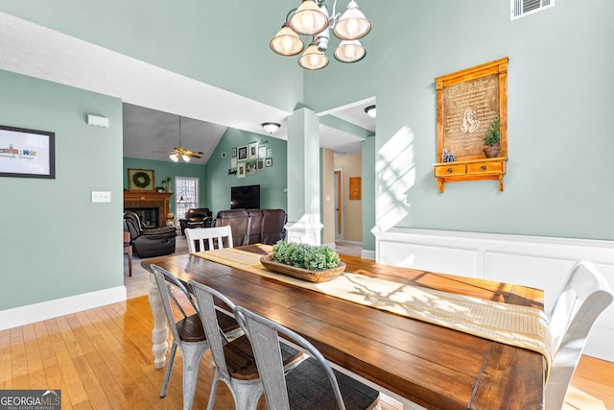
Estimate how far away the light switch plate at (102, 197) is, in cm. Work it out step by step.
Edges: (91, 197), (111, 197)
True span ≈ 22.3 cm
Apparent span = 111 - 91 = 20 px
Focal length ≈ 270 px
Depth = focal length * true span / apparent span = 270 * 22.3 / 20 = 301.1 cm
